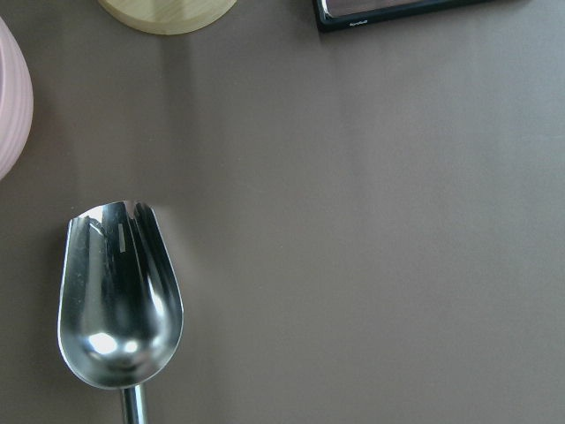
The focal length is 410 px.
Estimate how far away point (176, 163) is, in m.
0.356
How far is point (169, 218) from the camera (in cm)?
35.5
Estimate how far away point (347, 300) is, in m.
0.357
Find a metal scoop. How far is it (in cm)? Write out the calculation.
Location: (120, 305)
Opposite edges: (114, 388), (130, 202)
Apparent size = √((130 - 114)² + (388 - 202)²) = 187 px
Real size ≈ 14.7 cm
Depth = focal length × real size / apparent size = 410 × 14.7 / 187 = 32.2 cm
